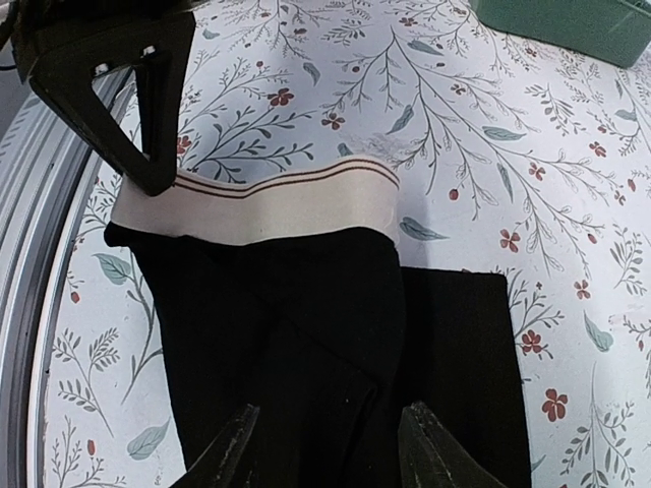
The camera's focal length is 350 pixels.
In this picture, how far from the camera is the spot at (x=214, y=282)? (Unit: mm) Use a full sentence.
The z-distance from the camera to the spot at (x=214, y=282) is 150 millimetres.
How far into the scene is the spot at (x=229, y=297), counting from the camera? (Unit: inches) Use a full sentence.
From the lens, the spot at (x=229, y=297) is about 5.8 inches away.
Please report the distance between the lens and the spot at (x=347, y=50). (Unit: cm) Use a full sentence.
From the lens, the spot at (x=347, y=50) is about 25.8 centimetres away.
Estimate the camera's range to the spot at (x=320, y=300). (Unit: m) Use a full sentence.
Looking through the camera, the spot at (x=320, y=300) is about 0.146 metres away.
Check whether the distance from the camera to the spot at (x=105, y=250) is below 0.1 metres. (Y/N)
N
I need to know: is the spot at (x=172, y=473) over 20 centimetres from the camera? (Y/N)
N
